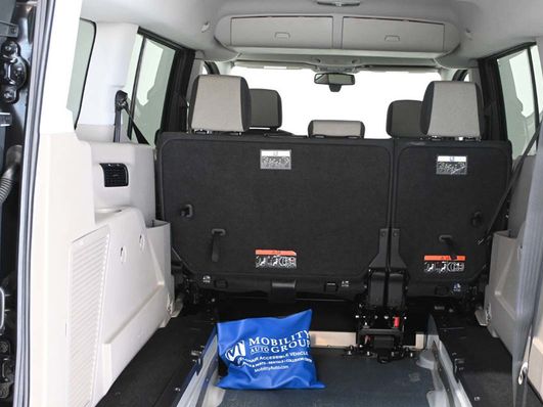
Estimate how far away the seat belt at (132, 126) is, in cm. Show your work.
Opposite edges: (119, 89), (119, 142)
Actual size ≈ 17.0 cm
Apparent size = 142 − 89 = 53 px
Focal length ≈ 710 px
Distance from the camera = focal length × actual size ÷ apparent size = 710 × 17.0 ÷ 53 = 227.7 cm
